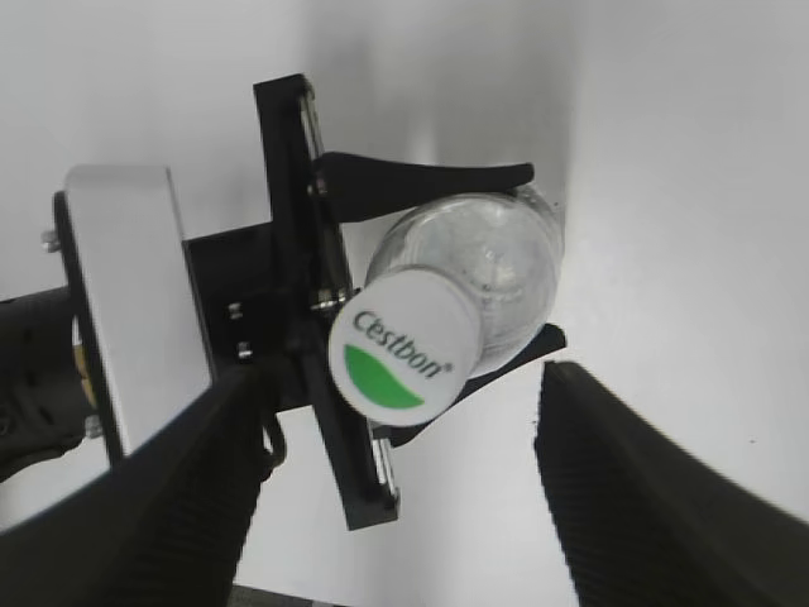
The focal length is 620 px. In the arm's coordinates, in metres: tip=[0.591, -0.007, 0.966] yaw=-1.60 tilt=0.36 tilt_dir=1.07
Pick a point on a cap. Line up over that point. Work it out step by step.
Cap: pixel (401, 357)
Where the gripper would land: (419, 383)
Offset right in the image ≈ -0.004 m
Offset up in the image ≈ 0.005 m
Image right, in the arm's axes = (cos(yaw), sin(yaw)) = (cos(-1.60), sin(-1.60)) = (-0.029, -1.000)
Image up, in the arm's axes = (-sin(yaw), cos(yaw)) = (1.000, -0.029)
Move = offset right * image right + offset up * image up = -0.004 * (-0.029, -1.000) + 0.005 * (1.000, -0.029) = (0.005, 0.004) m
New position = tip + move = (0.591, -0.007) + (0.005, 0.004) = (0.596, -0.003) m
Length of the move = sqrt(0.005^2 + 0.004^2) = 0.006 m
Lined up before the move (within 0.02 m)? 0.006 < 0.02, so yes
